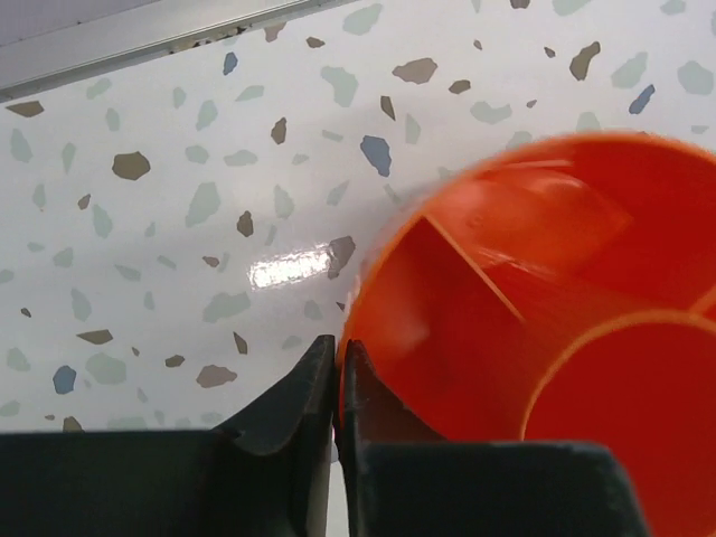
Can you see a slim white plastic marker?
nope
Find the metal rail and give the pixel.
(134, 50)
